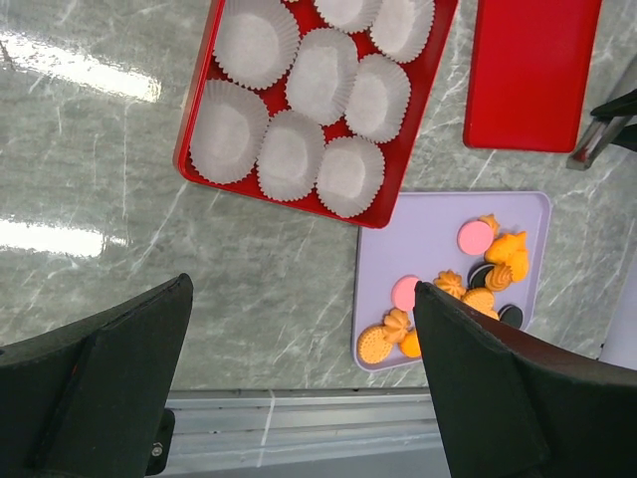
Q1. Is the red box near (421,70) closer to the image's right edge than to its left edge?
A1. yes

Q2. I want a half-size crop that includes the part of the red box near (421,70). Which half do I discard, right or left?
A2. left

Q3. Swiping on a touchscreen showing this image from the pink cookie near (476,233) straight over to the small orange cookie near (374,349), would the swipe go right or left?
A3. left

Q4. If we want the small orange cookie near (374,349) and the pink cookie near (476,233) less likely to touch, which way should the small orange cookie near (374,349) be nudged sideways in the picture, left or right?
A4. left

